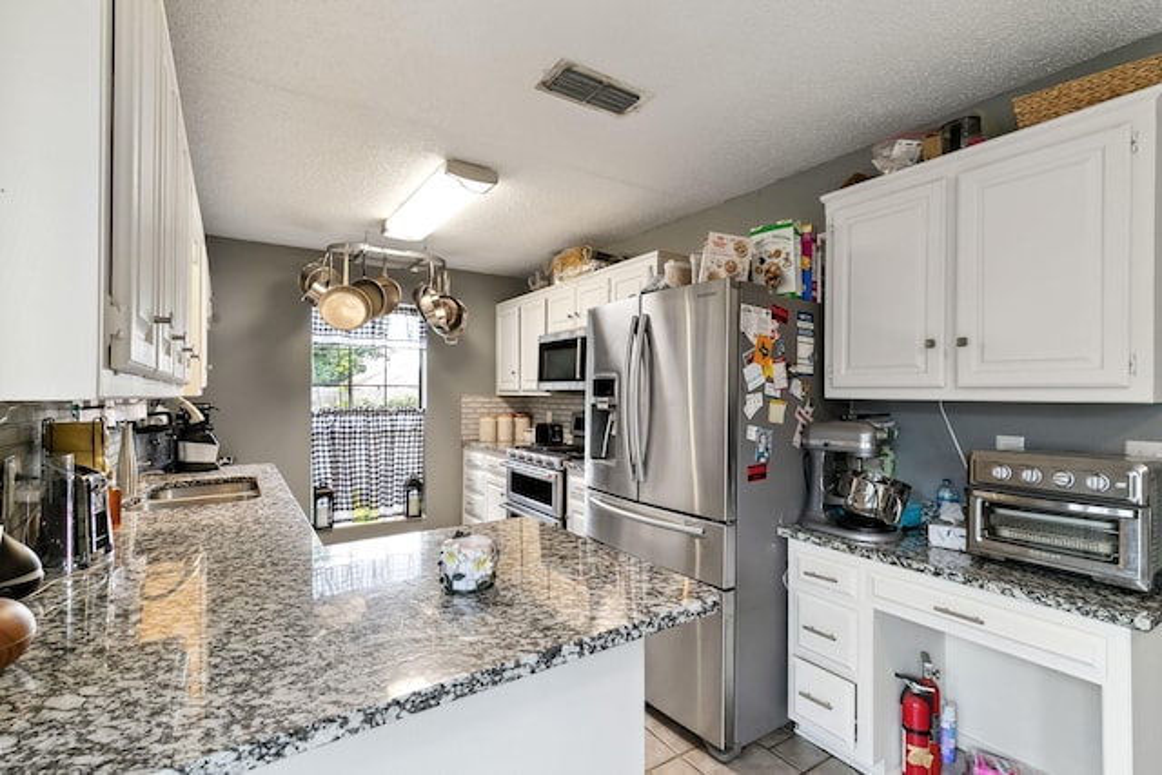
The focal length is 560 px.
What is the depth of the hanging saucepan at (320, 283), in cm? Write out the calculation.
Opposite edges: (301, 298), (335, 267)
Physical span ~ 31.2 cm
Span in the image = sqrt((335 - 301)**2 + (298 - 267)**2) = 46 px
Distance = focal length * physical span / span in the image = 560 * 31.2 / 46 = 379.8 cm
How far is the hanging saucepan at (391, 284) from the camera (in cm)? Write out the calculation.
Opposite edges: (383, 259), (392, 312)
Physical span ~ 37.1 cm
Span in the image = sqrt((392 - 383)**2 + (312 - 259)**2) = 54 px
Distance = focal length * physical span / span in the image = 560 * 37.1 / 54 = 384.7 cm
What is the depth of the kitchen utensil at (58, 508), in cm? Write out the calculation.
Opposite edges: (56, 454), (56, 577)
Physical span ~ 31.3 cm
Span in the image = 577 - 454 = 123 px
Distance = focal length * physical span / span in the image = 560 * 31.3 / 123 = 142.5 cm
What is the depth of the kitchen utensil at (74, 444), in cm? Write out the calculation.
Opposite edges: (42, 444), (105, 444)
Physical span ~ 19.1 cm
Span in the image = 105 - 42 = 63 px
Distance = focal length * physical span / span in the image = 560 * 19.1 / 63 = 169.8 cm
